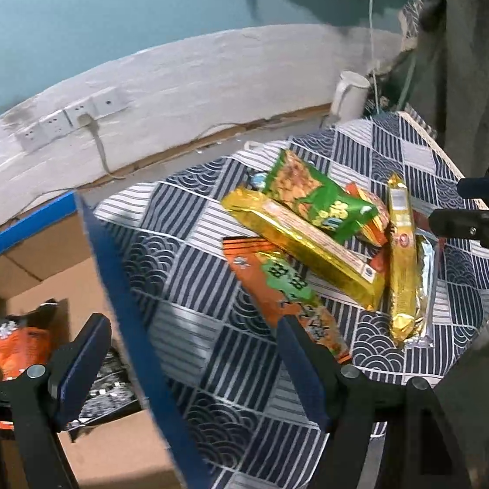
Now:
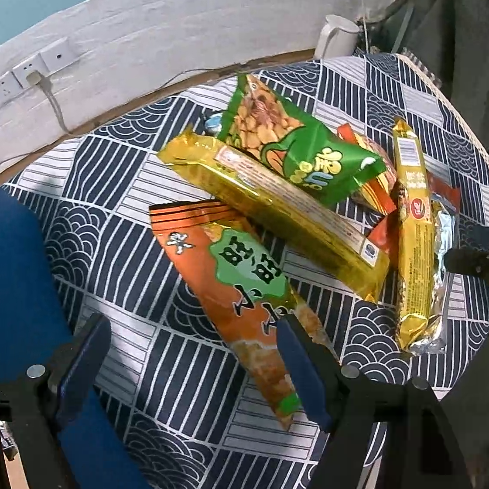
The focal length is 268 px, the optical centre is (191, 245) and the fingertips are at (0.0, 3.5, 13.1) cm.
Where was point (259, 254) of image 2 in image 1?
[293, 273]
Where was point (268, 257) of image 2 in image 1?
[298, 275]
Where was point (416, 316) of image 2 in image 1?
[404, 316]
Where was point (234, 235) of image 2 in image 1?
[275, 260]
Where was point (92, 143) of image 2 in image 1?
[165, 188]
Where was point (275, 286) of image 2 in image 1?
[304, 292]
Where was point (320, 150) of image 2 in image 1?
[333, 202]
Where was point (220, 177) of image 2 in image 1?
[266, 221]
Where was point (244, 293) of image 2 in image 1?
[286, 296]
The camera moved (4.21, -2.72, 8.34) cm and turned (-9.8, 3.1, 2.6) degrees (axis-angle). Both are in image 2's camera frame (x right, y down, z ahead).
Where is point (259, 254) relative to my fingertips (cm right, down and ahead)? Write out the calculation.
In image 1: (293, 273)
Lens distortion: small
Corrected for the turn = (293, 273) rotated by (9.8, -3.1, -2.6) degrees = (277, 223)
Parallax in y = 223 - 254 = -31 px
Pixels from centre = 223 - 245 = -22 px
Depth = (focal length * move down - pixels from centre * move ahead) / parallax = (268 * (-2.72) - (-22) * 8.34) / (-31) = (-728.96 - (-183.48)) / (-31) = -545.48 / (-31) = 17.6 cm
Right of the camera = (x - centre x) * depth / focal length = (259 - 191) * 17.6 / 268 = 4.5 cm
Down from the camera = (y - centre y) * depth / focal length = (254 - 245) * 17.6 / 268 = 0.6 cm
Offset = (right, down, depth) - fingertips = (4.5, 0.6, 17.6) - (0.0, 3.5, 13.1) = (4.5, -2.9, 4.5) cm
Between the fingers? no
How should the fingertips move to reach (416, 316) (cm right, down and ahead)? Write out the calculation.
In image 1: (404, 316)
Lens distortion: large, but it mostly cancels out here
Corrected for the turn = (404, 316) rotated by (9.8, -3.1, -2.6) degrees = (378, 258)
Parallax in y = 258 - 316 = -58 px
Pixels from centre = 258 - 245 = 13 px
Depth = (focal length * move down - pixels from centre * move ahead) / parallax = (268 * (-2.72) - 13 * 8.34) / (-58) = (-728.96 - 108.42) / (-58) = -837.38 / (-58) = 14.4 cm
Right of the camera: about 17.0 cm
Down from the camera: about 5.4 cm
Offset = (right, down, depth) - fingertips = (17.0, 5.4, 14.4) - (0.0, 3.5, 13.1) = (17.0, 1.9, 1.3) cm
Between the fingers? no
